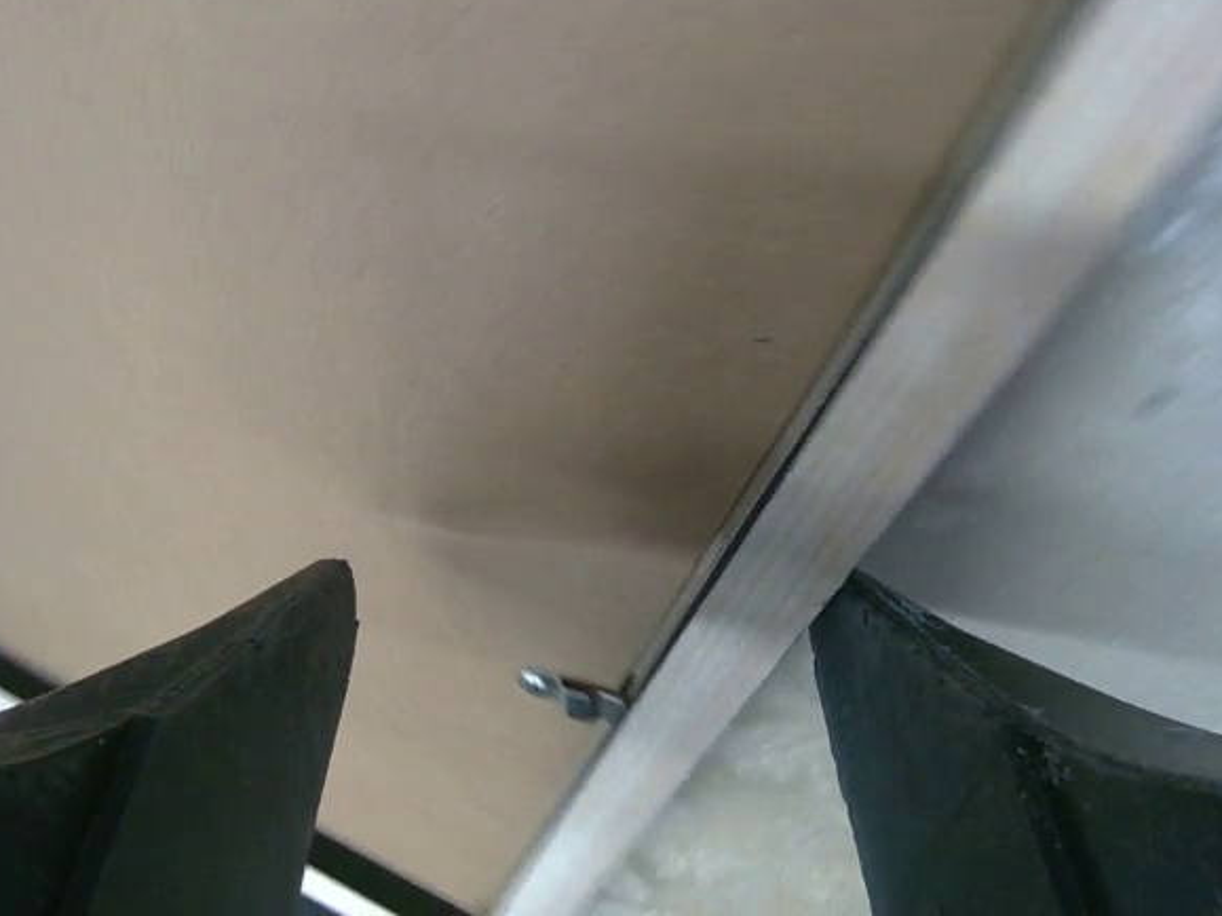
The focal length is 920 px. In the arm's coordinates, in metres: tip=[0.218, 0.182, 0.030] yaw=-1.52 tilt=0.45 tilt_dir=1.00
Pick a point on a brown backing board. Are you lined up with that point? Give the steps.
Brown backing board: at (264, 239)
Going straight down, the gripper lands at: (607, 533)
Offset right in the image ≈ -0.061 m
Offset up in the image ≈ 0.045 m
Image right, in the arm's axes = (cos(yaw), sin(yaw)) = (cos(-1.52), sin(-1.52)) = (0.051, -0.999)
Image up, in the arm's axes = (-sin(yaw), cos(yaw)) = (0.999, 0.051)
Move = offset right × image right + offset up × image up = -0.061 × (0.051, -0.999) + 0.045 × (0.999, 0.051) = (0.042, 0.063) m
Target = tip + move = (0.218, 0.182) + (0.042, 0.063) = (0.260, 0.245) m
Distance to move = √(0.042² + 0.063²) = 0.076 m
Lined up (within 0.02 m)? 0.076 ≥ 0.02, so no
